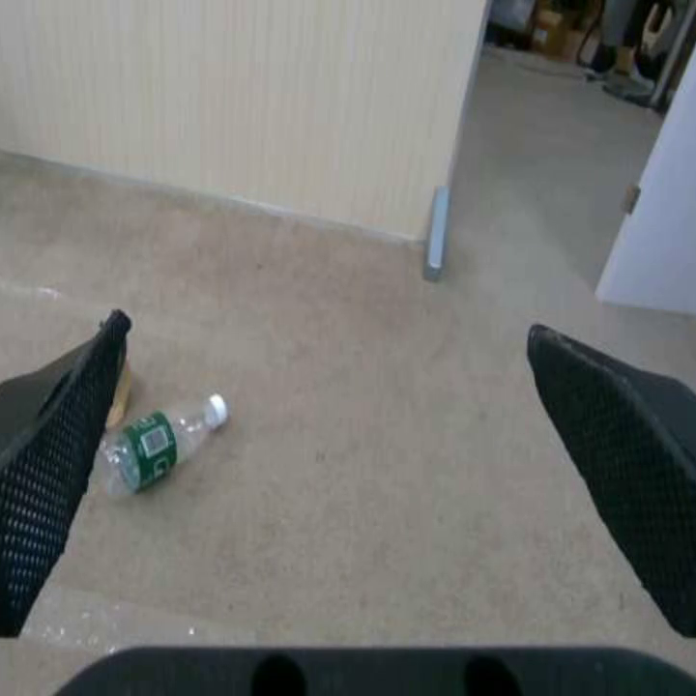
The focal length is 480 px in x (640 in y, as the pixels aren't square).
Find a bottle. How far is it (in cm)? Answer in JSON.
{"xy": [136, 455], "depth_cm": 55.1}
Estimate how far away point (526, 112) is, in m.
2.193
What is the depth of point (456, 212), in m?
1.305
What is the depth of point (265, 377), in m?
0.755
